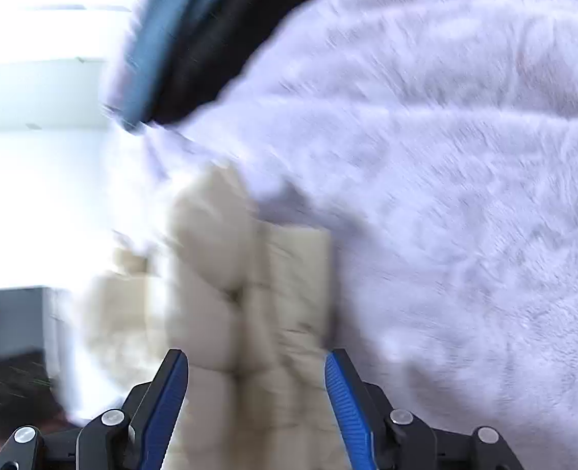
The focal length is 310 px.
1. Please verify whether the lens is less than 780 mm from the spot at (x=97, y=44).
No
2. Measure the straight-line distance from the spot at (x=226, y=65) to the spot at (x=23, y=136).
2891 mm
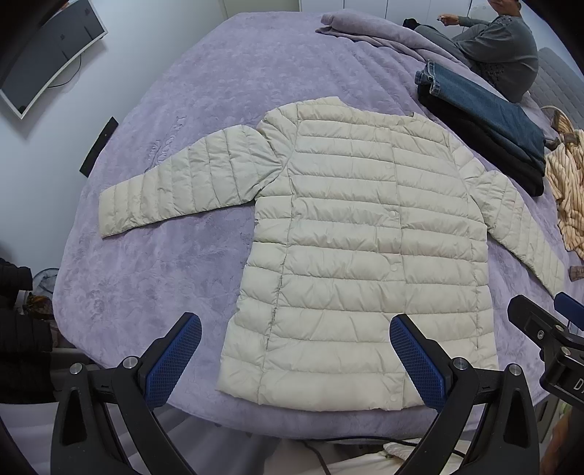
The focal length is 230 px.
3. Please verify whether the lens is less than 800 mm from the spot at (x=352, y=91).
Yes
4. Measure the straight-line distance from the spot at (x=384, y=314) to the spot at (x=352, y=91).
490 mm
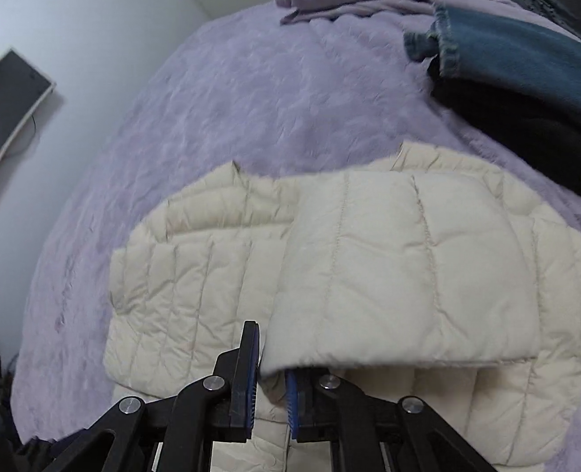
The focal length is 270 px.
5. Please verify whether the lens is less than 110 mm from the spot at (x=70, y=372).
No
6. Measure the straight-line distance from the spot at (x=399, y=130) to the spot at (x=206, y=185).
196 mm
